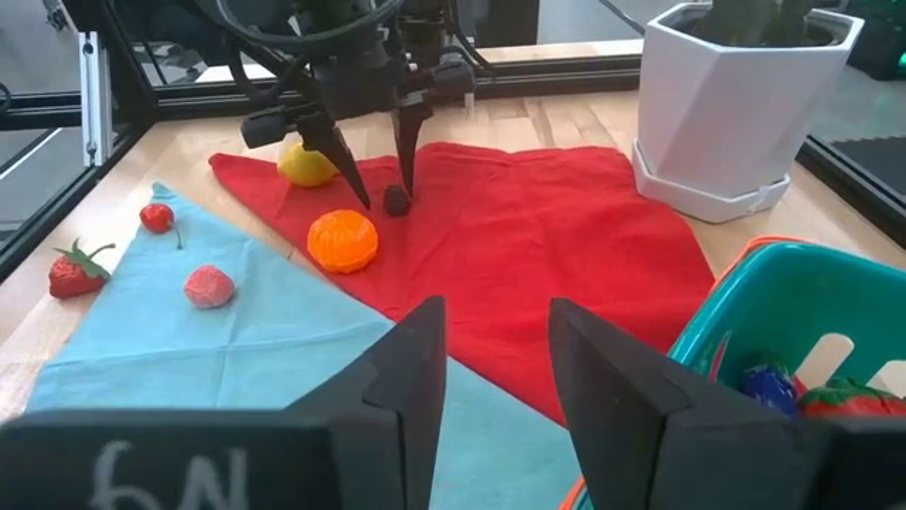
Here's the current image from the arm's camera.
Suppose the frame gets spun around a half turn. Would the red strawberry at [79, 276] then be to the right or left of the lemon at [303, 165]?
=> Right.
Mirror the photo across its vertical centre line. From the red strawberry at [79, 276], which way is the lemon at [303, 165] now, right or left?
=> Left.
